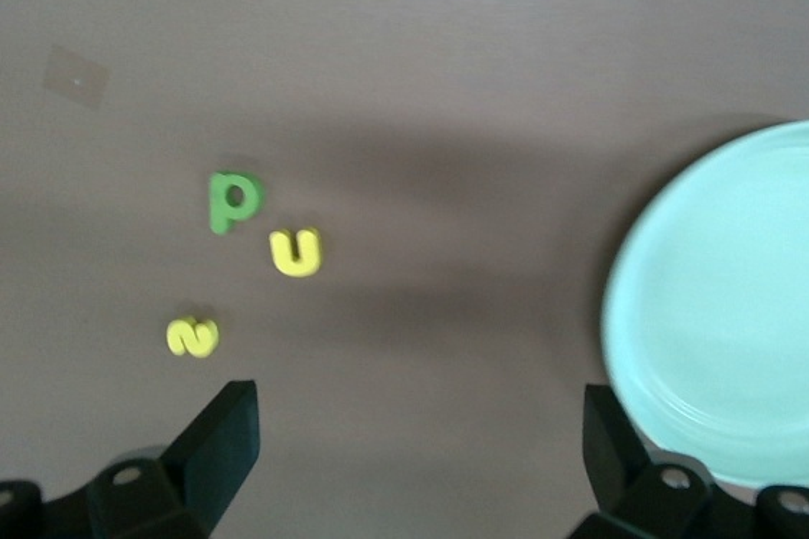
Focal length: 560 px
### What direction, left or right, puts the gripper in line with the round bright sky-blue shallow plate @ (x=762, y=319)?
right

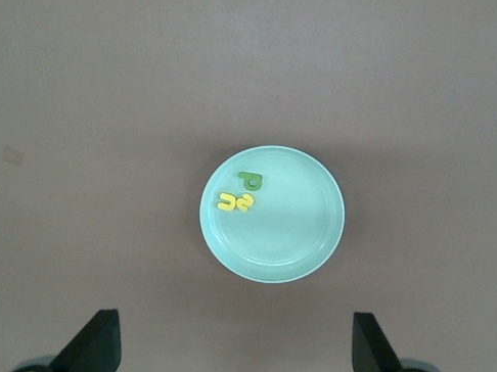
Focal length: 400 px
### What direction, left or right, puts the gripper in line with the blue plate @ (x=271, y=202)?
right

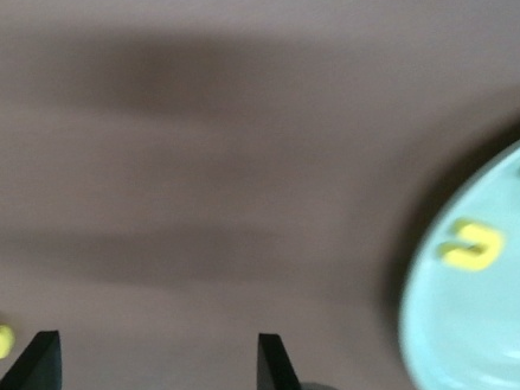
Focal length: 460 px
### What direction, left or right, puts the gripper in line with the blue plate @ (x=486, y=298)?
right

